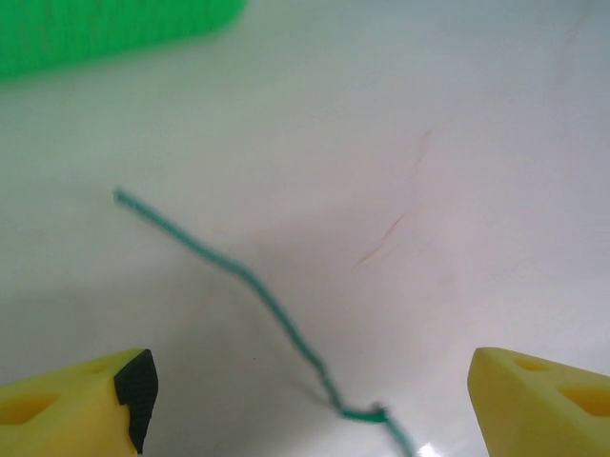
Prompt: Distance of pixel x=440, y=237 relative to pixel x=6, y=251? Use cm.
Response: about 18.0 cm

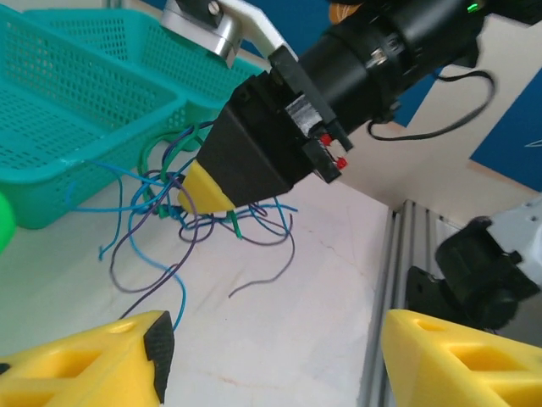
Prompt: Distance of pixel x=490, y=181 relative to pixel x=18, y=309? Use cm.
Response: about 70.7 cm

